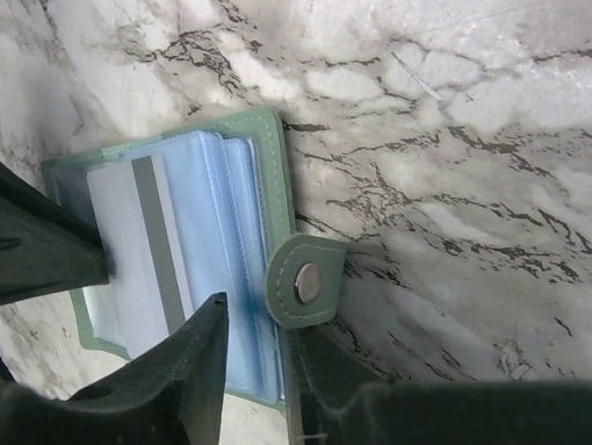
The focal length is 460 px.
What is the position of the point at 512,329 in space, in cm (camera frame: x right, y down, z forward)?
(5.3, 2.6, 11.2)

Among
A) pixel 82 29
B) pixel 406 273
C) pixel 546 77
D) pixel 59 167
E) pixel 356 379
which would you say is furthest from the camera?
pixel 59 167

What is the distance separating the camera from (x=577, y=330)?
0.103 metres

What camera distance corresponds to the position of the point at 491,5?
0.342 feet

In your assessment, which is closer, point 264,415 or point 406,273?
point 406,273

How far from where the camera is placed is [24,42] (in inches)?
9.56

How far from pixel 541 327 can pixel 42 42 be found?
10.00 inches

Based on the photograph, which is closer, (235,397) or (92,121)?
(235,397)

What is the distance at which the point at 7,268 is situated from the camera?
0.179 metres

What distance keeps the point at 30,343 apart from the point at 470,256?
32.5cm

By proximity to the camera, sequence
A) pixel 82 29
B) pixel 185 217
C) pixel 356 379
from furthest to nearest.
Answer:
pixel 82 29, pixel 185 217, pixel 356 379

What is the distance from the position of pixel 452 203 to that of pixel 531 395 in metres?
0.088

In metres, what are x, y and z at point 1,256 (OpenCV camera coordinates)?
(-0.120, 0.014, 0.178)

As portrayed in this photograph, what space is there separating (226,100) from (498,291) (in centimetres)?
10.4

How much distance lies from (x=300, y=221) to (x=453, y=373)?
0.063 meters

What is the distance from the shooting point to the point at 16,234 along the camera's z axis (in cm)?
17.7

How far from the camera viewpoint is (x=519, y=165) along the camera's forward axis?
10.5 cm

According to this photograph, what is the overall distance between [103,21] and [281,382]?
0.166 m

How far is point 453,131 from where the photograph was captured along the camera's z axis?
0.113 m

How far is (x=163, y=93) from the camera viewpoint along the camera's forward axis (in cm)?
17.8

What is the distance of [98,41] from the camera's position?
0.654 feet

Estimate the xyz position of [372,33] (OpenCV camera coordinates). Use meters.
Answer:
(0.020, -0.049, 0.122)
